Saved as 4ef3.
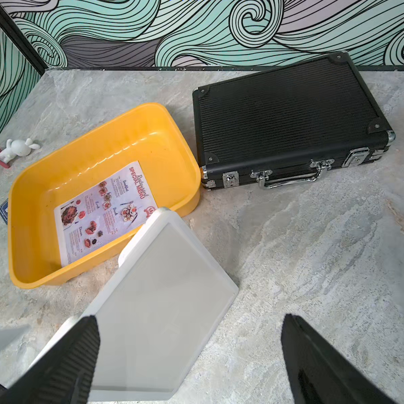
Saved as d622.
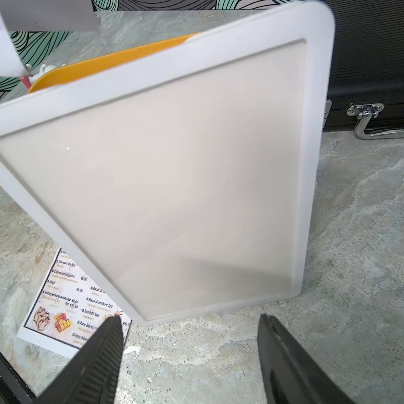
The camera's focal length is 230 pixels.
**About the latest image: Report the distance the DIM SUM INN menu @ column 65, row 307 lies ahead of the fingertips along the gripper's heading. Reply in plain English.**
Roughly 4.9 inches.

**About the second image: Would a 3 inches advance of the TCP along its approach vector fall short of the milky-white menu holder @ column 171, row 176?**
No

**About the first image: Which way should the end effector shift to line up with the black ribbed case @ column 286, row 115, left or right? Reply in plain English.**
My answer: right.

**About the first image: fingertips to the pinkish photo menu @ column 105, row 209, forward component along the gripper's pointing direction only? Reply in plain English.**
13.4 inches ahead.

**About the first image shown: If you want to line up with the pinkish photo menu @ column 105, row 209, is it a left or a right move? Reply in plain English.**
It's left for the pinkish photo menu @ column 105, row 209.

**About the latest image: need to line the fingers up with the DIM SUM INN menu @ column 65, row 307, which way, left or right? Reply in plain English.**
From what I can see, left.

